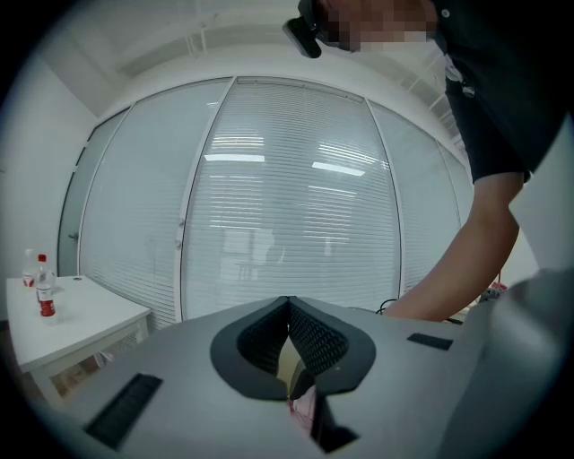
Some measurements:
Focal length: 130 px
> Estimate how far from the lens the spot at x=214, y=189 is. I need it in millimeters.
~564 millimeters
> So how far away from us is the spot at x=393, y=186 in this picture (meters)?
~0.677 meters
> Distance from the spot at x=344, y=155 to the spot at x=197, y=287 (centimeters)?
~98.8 centimeters
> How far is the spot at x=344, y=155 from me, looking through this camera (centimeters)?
~67.1 centimeters
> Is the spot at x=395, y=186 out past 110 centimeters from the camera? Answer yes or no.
no
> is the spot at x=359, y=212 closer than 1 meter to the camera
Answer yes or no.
yes
